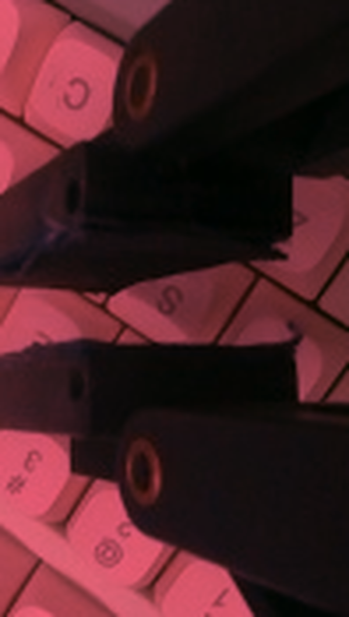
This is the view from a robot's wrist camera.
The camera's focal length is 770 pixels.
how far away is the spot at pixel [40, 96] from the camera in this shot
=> around 12.0 cm
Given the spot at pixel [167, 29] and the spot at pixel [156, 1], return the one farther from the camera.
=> the spot at pixel [156, 1]
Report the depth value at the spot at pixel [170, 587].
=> around 12.2 cm
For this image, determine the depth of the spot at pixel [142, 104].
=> around 7.9 cm
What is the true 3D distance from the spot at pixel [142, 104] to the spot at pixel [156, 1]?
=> around 4.3 cm
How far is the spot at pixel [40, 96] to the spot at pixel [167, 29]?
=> around 5.0 cm
